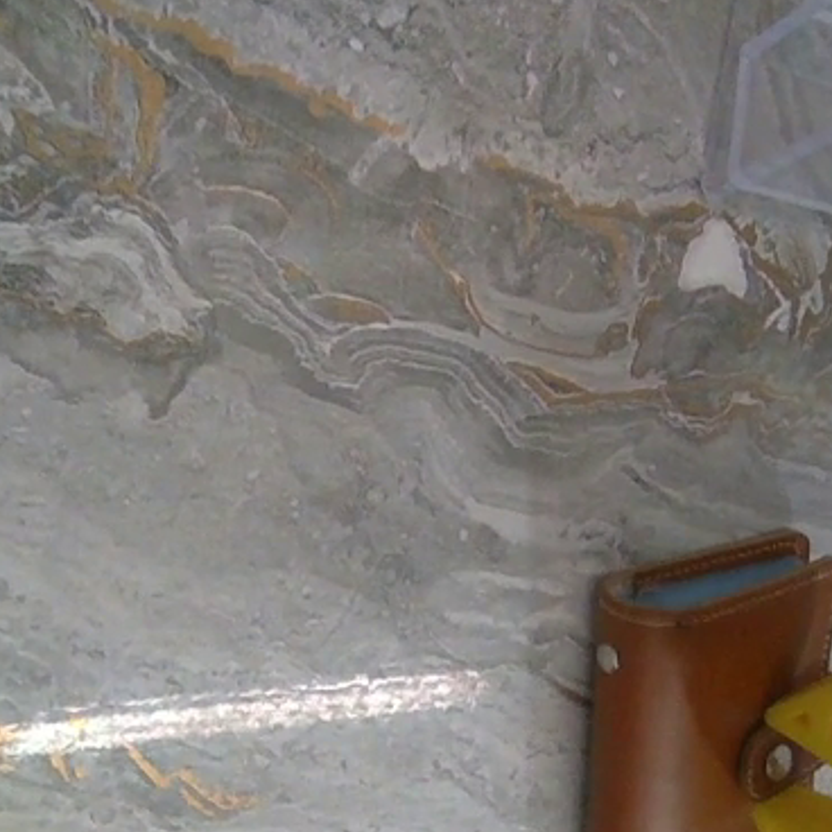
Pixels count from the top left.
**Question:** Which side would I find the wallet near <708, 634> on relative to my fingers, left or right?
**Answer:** Right

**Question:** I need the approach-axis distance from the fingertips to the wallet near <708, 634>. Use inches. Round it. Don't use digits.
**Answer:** Four inches

